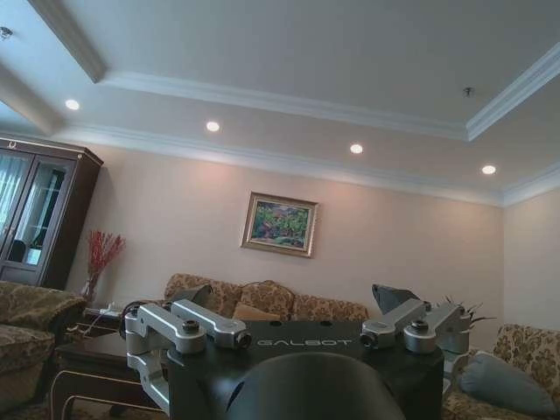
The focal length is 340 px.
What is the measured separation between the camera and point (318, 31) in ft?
7.547

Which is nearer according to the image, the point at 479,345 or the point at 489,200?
the point at 479,345

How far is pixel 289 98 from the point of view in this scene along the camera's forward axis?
3.136m

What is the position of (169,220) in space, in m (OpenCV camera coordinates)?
(-1.209, 0.093, 3.879)

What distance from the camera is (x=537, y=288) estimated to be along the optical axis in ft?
11.022

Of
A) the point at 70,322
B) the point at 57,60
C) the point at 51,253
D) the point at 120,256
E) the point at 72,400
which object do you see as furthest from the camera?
the point at 120,256

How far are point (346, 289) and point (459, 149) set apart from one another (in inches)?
72.18

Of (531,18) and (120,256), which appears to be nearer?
(531,18)

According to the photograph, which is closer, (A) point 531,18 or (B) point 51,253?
(A) point 531,18

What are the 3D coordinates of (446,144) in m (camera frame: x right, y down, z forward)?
(1.635, -0.652, 3.266)

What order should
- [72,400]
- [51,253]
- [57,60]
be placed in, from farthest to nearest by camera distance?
[51,253]
[57,60]
[72,400]

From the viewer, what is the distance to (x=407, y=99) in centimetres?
287.7

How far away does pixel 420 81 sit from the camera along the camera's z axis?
264.0 centimetres

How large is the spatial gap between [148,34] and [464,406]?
127.85 inches

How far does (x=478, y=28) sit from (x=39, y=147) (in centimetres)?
403.6

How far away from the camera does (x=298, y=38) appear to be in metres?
2.391

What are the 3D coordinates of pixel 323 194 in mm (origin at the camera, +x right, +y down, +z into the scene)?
(551, -211, 4016)

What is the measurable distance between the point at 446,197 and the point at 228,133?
8.716 ft

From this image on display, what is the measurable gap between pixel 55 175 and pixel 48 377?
2.229 metres

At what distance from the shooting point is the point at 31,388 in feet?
6.700

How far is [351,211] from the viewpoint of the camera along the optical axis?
3979 millimetres

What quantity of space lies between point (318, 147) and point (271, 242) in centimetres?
117.6

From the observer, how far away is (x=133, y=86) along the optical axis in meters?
3.137
